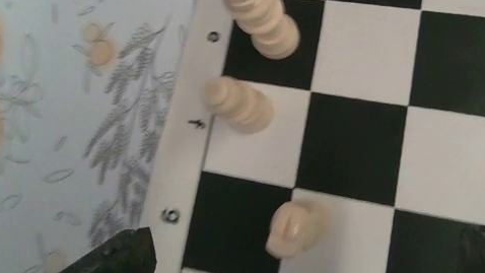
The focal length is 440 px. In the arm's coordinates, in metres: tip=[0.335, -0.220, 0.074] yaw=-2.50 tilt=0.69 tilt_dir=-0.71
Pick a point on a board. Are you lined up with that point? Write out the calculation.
Board: at (473, 107)
Spot straight below the gripper: (336, 230)
Offset right in the picture: about 0.050 m
Offset up in the picture: about 0.042 m
Picture right, in the arm's axes = (cos(yaw), sin(yaw)) = (cos(-2.50), sin(-2.50)) = (-0.801, -0.598)
Picture up, in the arm's axes = (-sin(yaw), cos(yaw)) = (0.598, -0.801)
Move = offset right * picture right + offset up * picture up = 0.050 * (-0.801, -0.598) + 0.042 * (0.598, -0.801) = (-0.015, -0.064) m
New position = tip + move = (0.335, -0.220) + (-0.015, -0.064) = (0.320, -0.284) m
Distance to move = sqrt((-0.015)^2 + (-0.064)^2) = 0.066 m
Lined up (within 0.02 m)? 0.066 >= 0.02, so no
